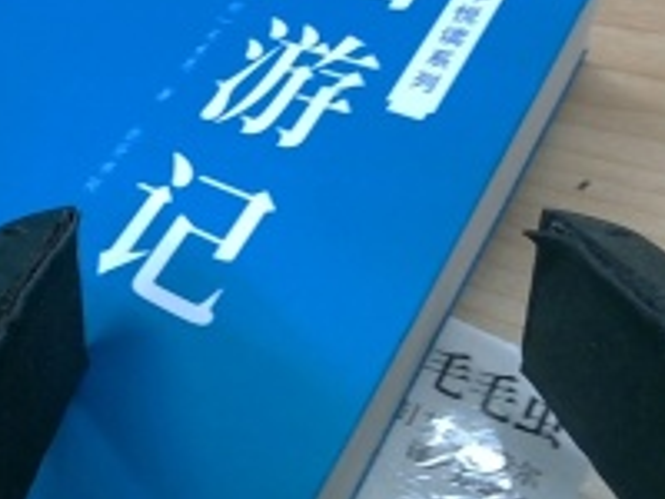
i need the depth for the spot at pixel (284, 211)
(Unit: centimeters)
I'd estimate 10.7 centimetres.
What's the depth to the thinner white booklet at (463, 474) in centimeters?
Its depth is about 12.0 centimetres.
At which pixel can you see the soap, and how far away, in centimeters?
I don't see any soap in this image.
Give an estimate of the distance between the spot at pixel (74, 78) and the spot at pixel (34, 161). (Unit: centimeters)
About 2.0 centimetres, straight-line.
